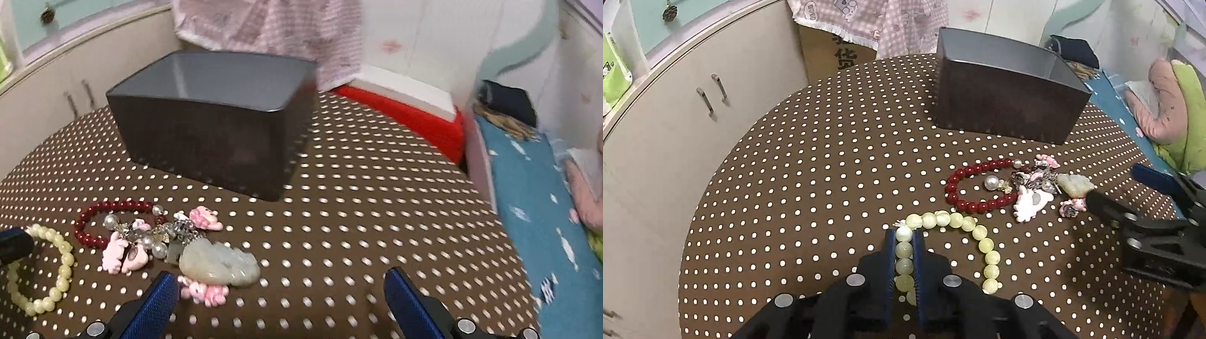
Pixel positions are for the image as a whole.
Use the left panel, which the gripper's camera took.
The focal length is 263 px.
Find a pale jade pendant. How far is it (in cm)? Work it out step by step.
Pixel: (220, 264)
Edge pixels: (181, 254), (259, 277)
Size in pixels = √((259 - 181)² + (277 - 254)²) = 81 px
Physical size ≈ 4.4 cm
Distance = focal length × physical size / size in pixels = 263 × 4.4 / 81 = 14.3 cm
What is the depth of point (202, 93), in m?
0.141
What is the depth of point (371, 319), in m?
0.125
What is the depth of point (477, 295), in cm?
12.8
